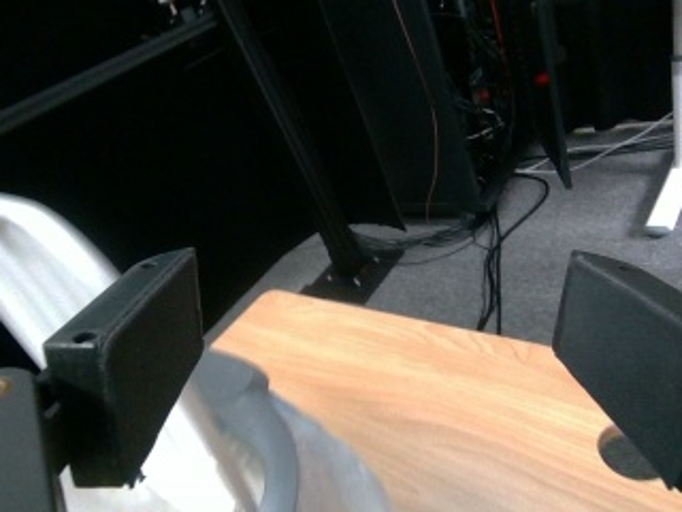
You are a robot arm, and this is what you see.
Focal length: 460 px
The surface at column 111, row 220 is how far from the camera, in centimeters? 123.3
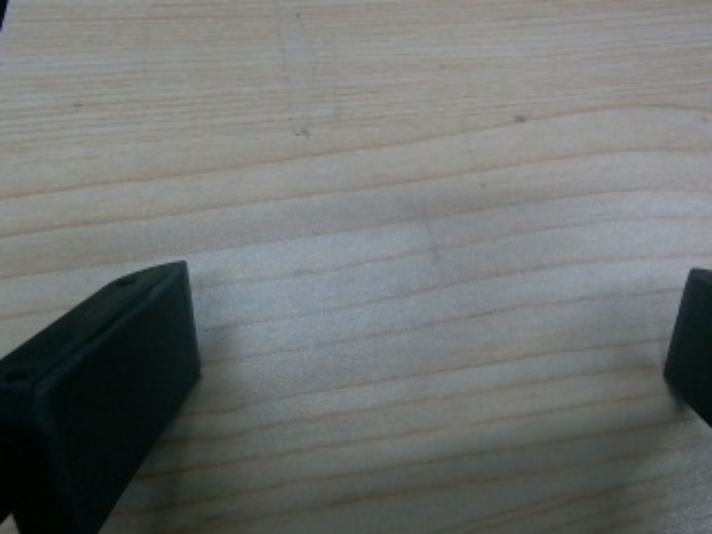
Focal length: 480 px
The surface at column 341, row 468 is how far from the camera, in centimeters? 9.3
